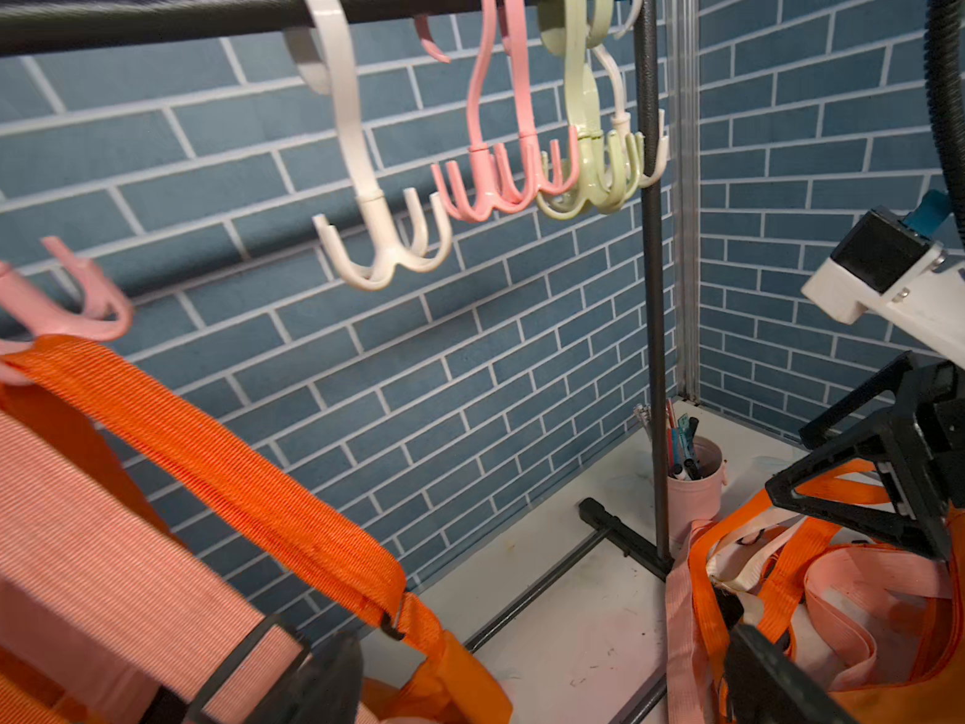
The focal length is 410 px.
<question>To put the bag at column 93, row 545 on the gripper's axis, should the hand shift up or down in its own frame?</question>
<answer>Down</answer>
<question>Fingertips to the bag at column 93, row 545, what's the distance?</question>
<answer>Around 204 millimeters</answer>
